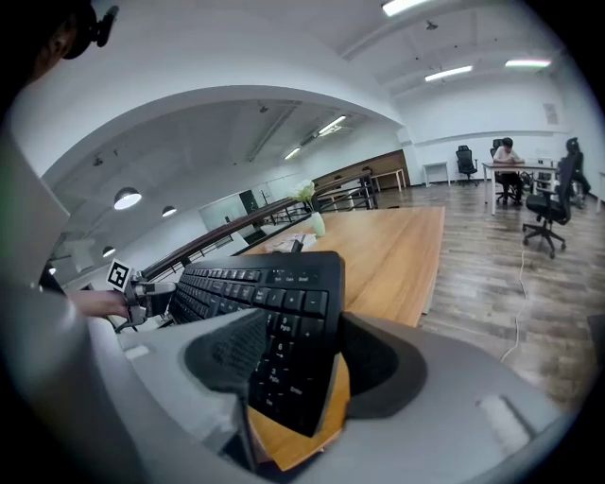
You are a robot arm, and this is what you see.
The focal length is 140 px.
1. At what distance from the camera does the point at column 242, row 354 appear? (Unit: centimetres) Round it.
The depth is 7 cm.
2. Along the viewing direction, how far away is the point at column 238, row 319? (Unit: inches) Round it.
3 in, roughly.
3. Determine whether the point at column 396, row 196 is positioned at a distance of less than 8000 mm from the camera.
yes
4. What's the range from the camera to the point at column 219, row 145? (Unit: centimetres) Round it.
About 351 cm.
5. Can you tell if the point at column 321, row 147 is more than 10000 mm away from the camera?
no
